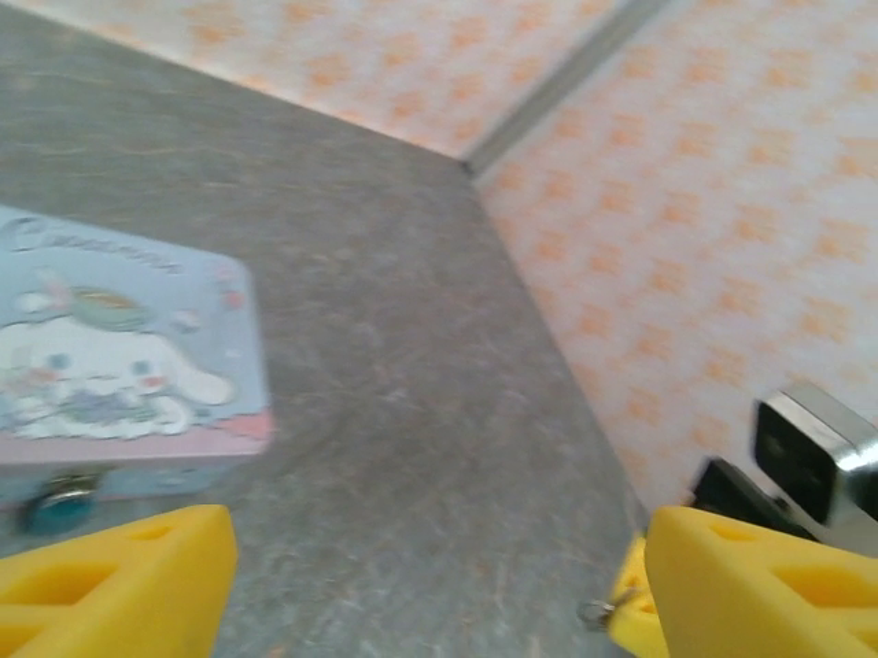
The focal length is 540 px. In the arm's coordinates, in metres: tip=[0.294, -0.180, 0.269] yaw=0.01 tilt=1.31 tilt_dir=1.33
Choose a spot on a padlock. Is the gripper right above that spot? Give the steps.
Padlock: pixel (54, 503)
Where the gripper would land: below the picture
Error right in the picture ≈ -0.036 m
Error up in the picture ≈ 0.071 m
Picture right, in the arm's axes = (cos(yaw), sin(yaw)) = (cos(0.01), sin(0.01)) = (1.000, 0.010)
Picture up, in the arm's axes = (-sin(yaw), cos(yaw)) = (-0.010, 1.000)
Move = error right × picture right + error up × picture up = -0.036 × (1.000, 0.010) + 0.071 × (-0.010, 1.000) = (-0.037, 0.071) m
New position = tip + move = (0.294, -0.180) + (-0.037, 0.071) = (0.257, -0.109) m
Distance to move = √((-0.037)² + 0.071²) = 0.080 m
Lined up (within 0.02 m)? 0.080 ≥ 0.02, so no
